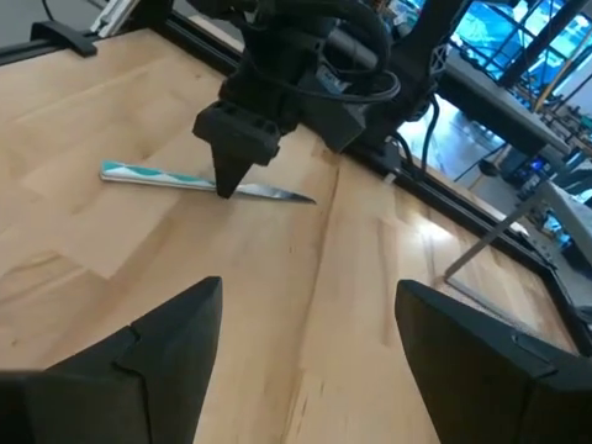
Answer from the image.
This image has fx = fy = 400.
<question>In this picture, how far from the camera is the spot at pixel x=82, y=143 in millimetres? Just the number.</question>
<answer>324</answer>
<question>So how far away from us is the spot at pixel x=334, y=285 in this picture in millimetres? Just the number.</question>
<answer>367</answer>
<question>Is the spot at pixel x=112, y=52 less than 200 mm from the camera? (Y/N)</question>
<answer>N</answer>
